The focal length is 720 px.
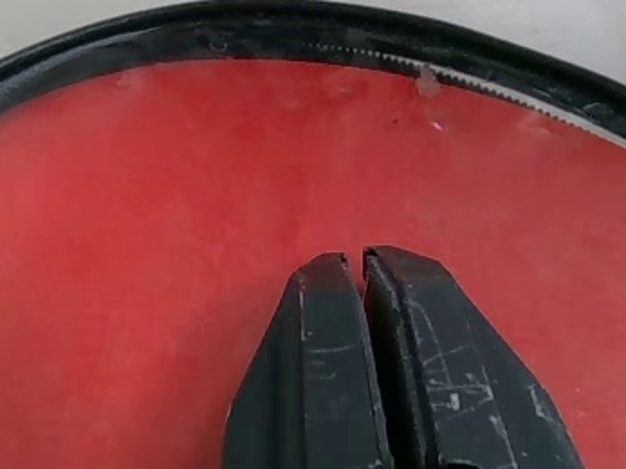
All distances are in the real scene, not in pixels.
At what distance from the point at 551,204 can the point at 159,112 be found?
0.249 ft

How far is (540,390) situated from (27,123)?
104mm

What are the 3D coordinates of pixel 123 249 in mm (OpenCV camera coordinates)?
(-31, 3, 117)

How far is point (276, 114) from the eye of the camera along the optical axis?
5.42 inches

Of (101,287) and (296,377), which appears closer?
(296,377)

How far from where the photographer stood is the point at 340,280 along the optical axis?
89 mm

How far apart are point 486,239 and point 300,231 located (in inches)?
1.29

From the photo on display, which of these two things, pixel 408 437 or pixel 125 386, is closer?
pixel 408 437

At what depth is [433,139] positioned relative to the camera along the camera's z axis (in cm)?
13.8

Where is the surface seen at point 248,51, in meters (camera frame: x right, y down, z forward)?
(-0.013, -0.038, 0.145)

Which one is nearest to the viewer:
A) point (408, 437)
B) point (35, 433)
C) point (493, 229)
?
point (408, 437)

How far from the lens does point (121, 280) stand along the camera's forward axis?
0.372 ft

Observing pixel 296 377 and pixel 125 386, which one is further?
pixel 125 386

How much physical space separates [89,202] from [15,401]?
3.7 cm

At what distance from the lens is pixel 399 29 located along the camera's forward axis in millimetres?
151

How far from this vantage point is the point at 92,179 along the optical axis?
0.416 ft

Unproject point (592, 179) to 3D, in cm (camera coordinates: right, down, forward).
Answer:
(5.3, -1.1, 13.7)

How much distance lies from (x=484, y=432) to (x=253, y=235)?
0.063m

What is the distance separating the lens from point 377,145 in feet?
0.446

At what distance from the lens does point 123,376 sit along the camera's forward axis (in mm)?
104

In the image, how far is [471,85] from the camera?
0.146 meters

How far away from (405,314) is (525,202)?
6.2cm

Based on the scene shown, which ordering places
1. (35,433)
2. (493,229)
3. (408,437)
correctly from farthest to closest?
(493,229), (35,433), (408,437)
